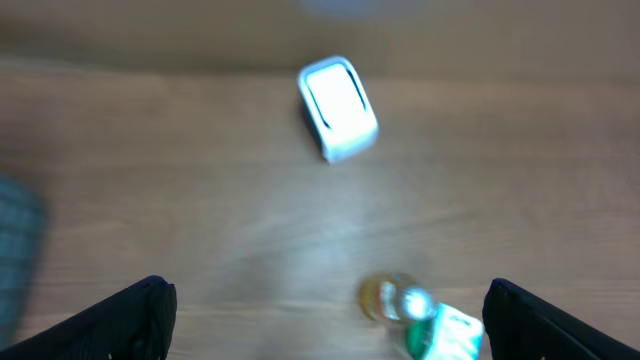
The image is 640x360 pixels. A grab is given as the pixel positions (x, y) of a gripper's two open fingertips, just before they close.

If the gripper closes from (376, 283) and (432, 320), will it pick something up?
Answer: Yes

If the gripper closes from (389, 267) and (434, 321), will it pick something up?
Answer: Yes

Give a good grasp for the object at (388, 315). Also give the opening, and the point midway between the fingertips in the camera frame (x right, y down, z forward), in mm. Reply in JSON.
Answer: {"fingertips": [[377, 318], [431, 286]], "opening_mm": 70, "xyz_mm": [91, 132, 351]}

